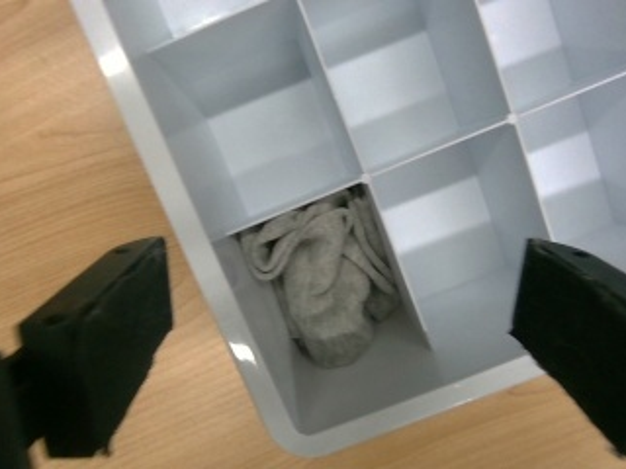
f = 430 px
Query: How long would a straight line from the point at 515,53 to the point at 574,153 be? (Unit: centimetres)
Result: Just about 7.1 cm.
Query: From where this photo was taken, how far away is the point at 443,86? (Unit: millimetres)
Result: It's roughly 255 mm from the lens.
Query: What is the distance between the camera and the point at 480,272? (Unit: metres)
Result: About 0.257 m.
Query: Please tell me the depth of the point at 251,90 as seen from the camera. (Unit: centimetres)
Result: Somewhere near 24.0 cm.
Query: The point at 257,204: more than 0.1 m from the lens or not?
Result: yes
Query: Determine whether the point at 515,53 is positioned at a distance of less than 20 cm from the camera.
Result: no
